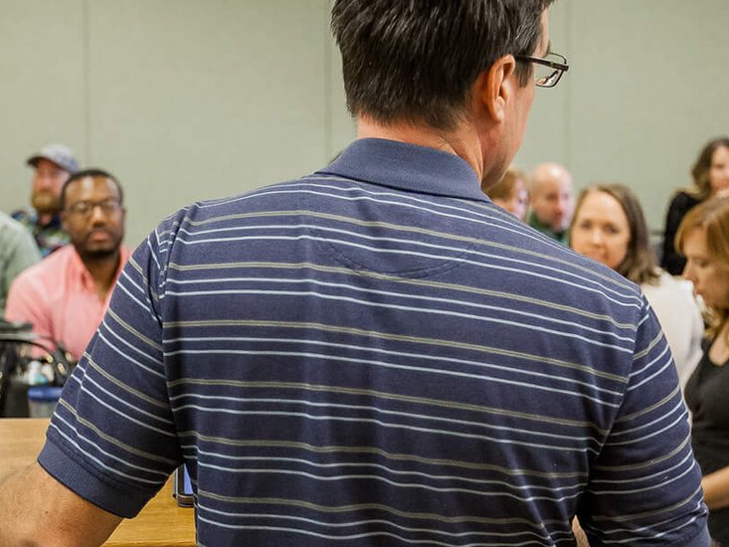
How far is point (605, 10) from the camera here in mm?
7710

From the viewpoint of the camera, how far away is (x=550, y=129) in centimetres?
774

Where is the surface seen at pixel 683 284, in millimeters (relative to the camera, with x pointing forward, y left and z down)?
(4116, -976, 34)

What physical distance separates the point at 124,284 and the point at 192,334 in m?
0.09

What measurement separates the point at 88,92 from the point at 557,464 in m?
6.74

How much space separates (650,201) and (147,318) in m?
7.00

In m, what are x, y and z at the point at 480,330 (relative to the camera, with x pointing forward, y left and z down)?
(1.10, -0.10, 0.05)

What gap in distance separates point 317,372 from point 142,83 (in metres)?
6.68

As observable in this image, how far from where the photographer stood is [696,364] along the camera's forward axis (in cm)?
366

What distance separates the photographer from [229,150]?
7.66 meters

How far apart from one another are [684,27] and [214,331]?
7.07m

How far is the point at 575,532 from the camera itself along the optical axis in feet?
4.11

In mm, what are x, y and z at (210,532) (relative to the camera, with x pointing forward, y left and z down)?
(1190, 138, 231)

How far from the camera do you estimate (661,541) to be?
1179mm

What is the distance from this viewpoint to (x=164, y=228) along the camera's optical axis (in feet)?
3.81

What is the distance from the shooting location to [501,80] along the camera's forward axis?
120 cm

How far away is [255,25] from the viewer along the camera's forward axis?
758 centimetres

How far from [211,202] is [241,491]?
0.25 meters
